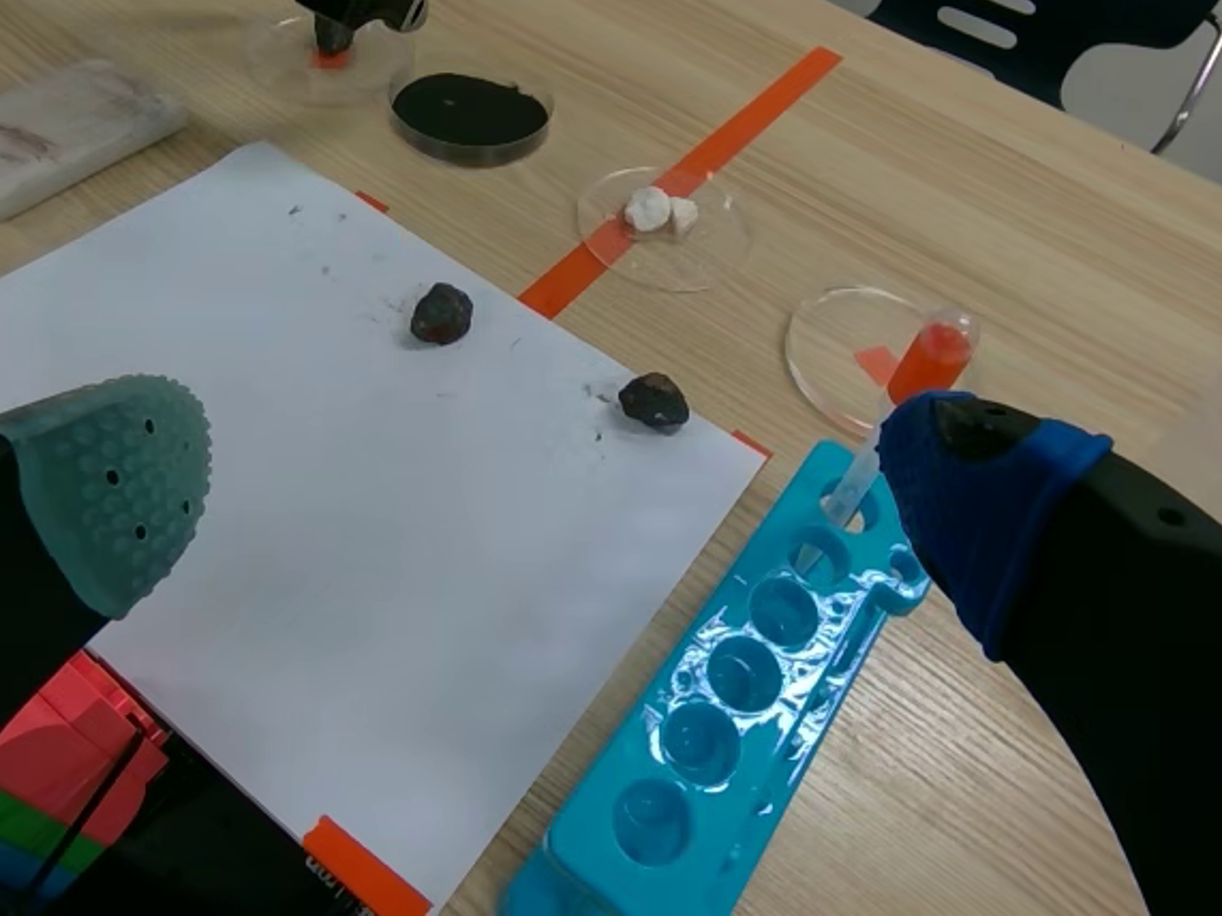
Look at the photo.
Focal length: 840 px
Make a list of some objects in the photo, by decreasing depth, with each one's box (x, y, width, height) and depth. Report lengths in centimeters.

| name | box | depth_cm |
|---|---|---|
| clear petri dish | [244, 11, 169, 96] | 47.2 |
| black powder dish | [389, 58, 163, 109] | 45.9 |
| clear petri dish | [576, 167, 175, 124] | 42.8 |
| white stone | [672, 199, 28, 39] | 42.4 |
| white stone | [623, 186, 49, 47] | 41.7 |
| orange tape strip | [518, 47, 323, 272] | 40.4 |
| clear petri dish | [785, 287, 146, 150] | 39.9 |
| orange tape strip | [854, 345, 45, 42] | 39.5 |
| dark rock | [411, 283, 62, 62] | 35.7 |
| plastic dropper | [798, 308, 180, 266] | 34.9 |
| dark rock | [618, 372, 71, 60] | 34.4 |
| blue test tube rack | [501, 441, 428, 475] | 23.1 |

